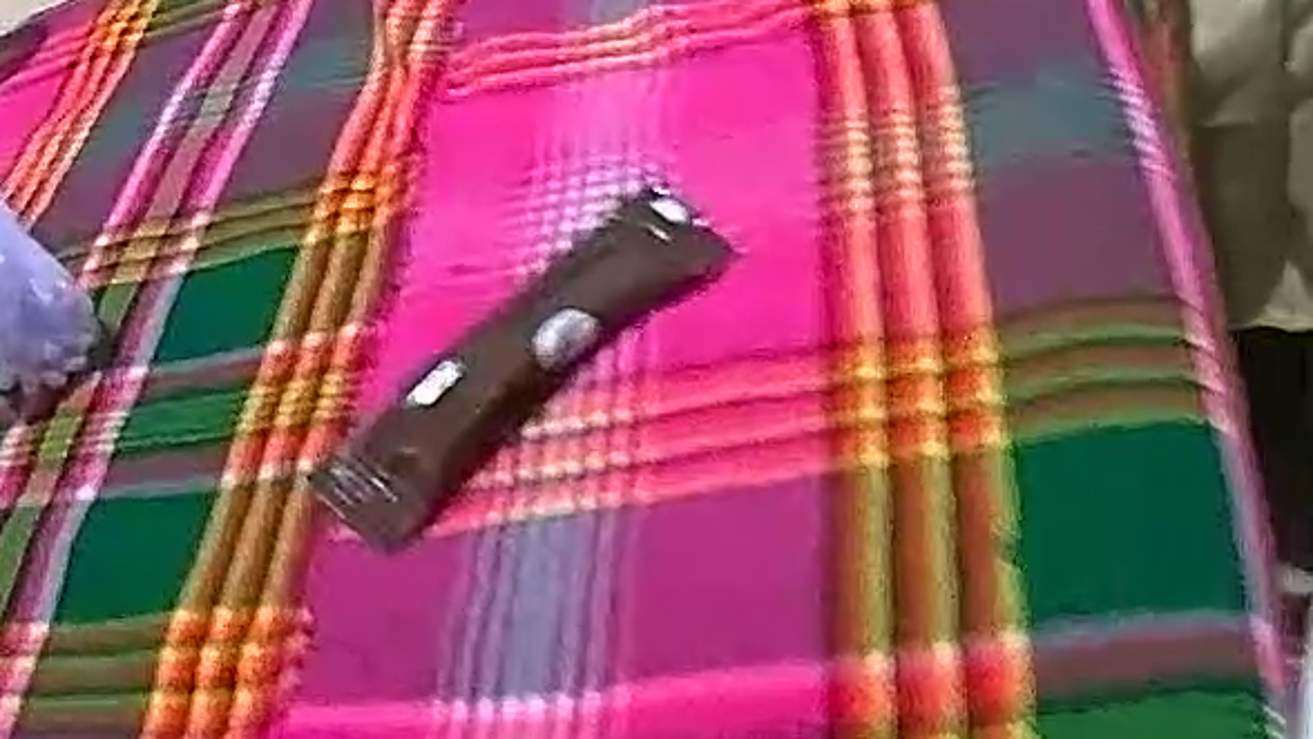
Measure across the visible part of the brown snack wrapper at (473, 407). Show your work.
Physical size ≈ 9.3 cm
Opposite edges: (341, 525), (692, 214)
Size in pixels = √((692 − 341)² + (525 − 214)²) = 469 px
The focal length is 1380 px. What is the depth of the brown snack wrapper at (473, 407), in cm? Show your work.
Depth = focal length × physical size / size in pixels = 1380 × 9.3 / 469 = 27.4 cm
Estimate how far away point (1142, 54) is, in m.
0.281
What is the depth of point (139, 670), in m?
0.250
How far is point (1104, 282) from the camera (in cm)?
23.5
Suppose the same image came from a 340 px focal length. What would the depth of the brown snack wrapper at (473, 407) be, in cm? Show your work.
Depth = focal length × physical size / size in pixels = 340 × 9.3 / 469 = 6.7 cm
